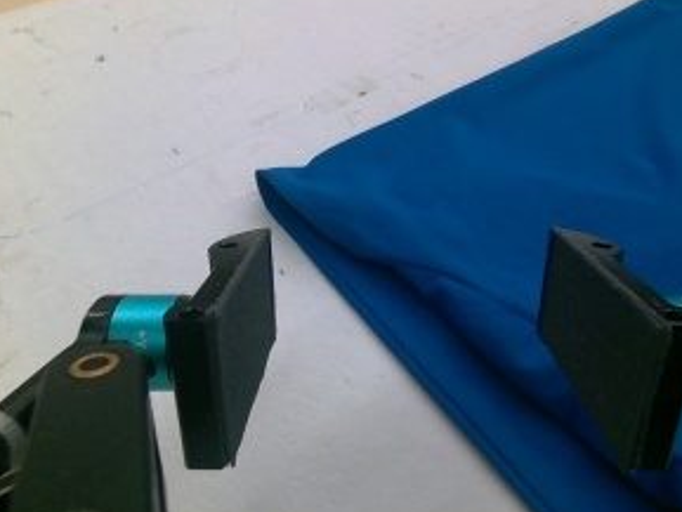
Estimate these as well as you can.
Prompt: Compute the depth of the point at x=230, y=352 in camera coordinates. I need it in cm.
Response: 8.3 centimeters

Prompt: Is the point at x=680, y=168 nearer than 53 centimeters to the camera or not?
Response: yep

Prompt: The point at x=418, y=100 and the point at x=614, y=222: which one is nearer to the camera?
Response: the point at x=614, y=222

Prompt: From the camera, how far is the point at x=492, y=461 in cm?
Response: 14.1 centimeters

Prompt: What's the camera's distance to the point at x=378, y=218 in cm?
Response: 19.7 centimeters

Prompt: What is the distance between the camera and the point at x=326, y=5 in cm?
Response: 32.3 centimeters

